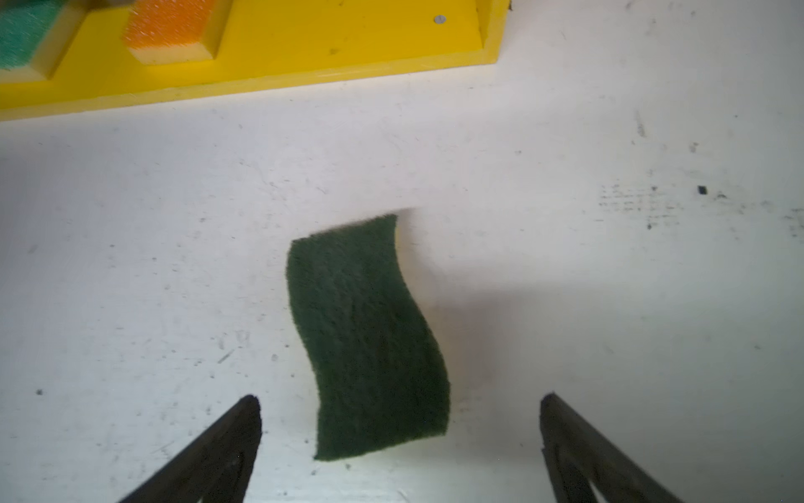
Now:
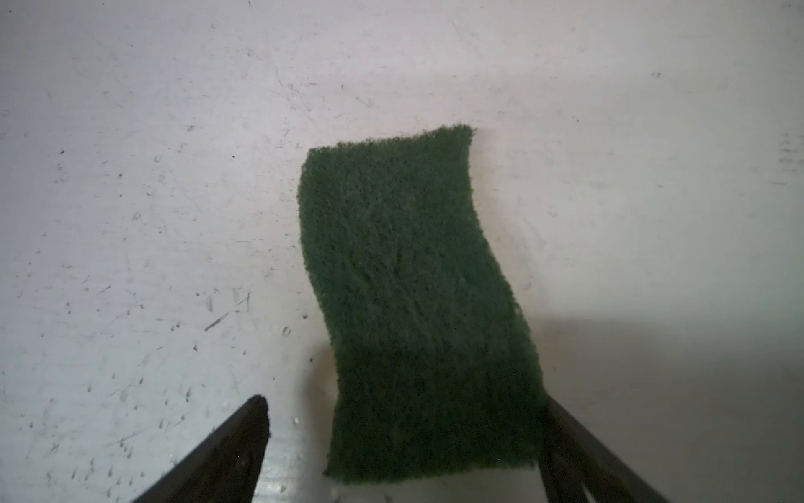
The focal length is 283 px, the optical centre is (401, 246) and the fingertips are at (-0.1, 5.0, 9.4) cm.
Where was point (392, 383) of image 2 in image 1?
[353, 391]
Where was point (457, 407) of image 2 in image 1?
[395, 401]
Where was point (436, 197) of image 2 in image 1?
[375, 265]
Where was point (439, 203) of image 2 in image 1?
[377, 268]
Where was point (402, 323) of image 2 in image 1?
[357, 351]
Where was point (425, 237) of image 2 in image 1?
[369, 292]
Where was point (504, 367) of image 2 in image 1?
[423, 371]
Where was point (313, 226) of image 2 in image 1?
[297, 293]
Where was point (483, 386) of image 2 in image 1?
[410, 385]
